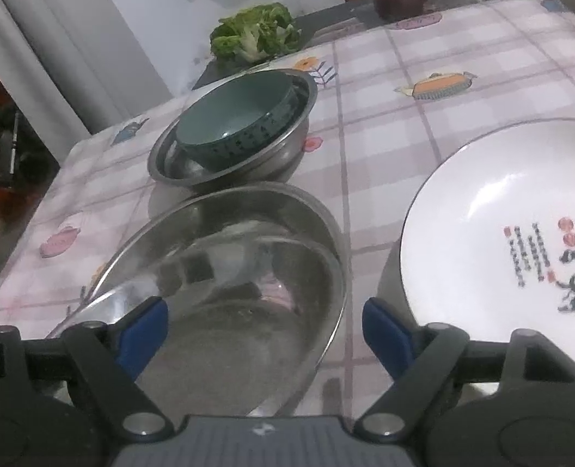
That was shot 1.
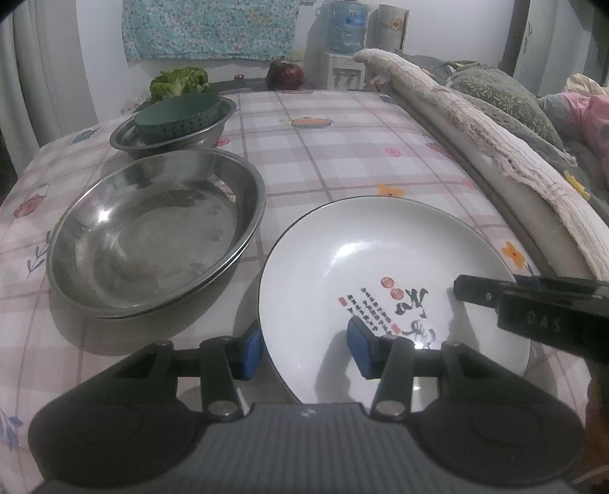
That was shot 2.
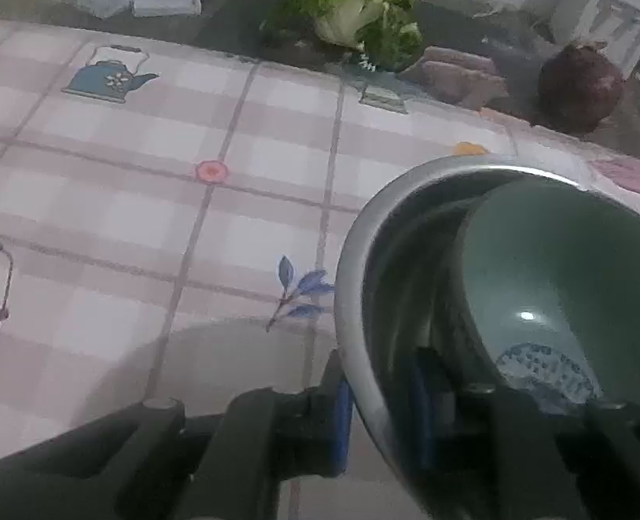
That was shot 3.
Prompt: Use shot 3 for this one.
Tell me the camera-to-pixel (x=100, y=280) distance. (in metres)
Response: 0.298

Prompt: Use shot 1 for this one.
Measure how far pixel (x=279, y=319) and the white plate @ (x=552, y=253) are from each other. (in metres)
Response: 0.163

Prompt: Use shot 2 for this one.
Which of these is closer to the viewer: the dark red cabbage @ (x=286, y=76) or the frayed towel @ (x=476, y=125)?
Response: frayed towel

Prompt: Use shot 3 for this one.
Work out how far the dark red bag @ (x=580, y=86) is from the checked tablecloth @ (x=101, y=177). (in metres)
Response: 0.483

